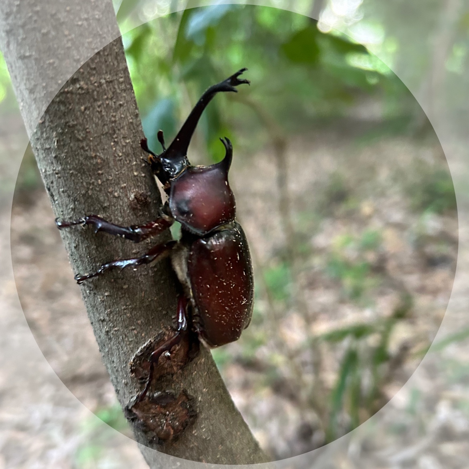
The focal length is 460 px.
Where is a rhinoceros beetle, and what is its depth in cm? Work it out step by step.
Pixel: (199, 242)
Endpoints: (203, 94), (208, 345)
Apparent size = sqrt((208 - 203)**2 + (345 - 94)**2) = 251 px
Actual size ~ 6.1 cm
Depth = focal length * actual size / apparent size = 460 * 6.1 / 251 = 11.2 cm
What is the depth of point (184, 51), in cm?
14.3
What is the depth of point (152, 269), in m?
0.087
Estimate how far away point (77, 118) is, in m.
0.077
